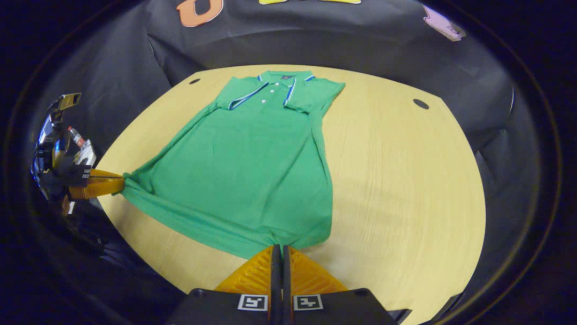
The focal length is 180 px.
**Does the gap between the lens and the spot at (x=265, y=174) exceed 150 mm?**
yes

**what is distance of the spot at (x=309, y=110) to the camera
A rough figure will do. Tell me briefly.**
347 mm from the camera.

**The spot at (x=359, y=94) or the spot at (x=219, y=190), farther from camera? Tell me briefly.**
Looks like the spot at (x=359, y=94).

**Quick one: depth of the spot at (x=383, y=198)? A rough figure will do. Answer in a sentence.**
It's 219 mm away.

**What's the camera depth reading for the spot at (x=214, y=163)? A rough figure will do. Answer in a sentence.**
It's about 283 mm away.

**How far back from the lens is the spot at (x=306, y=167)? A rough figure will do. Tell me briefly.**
Approximately 264 mm.

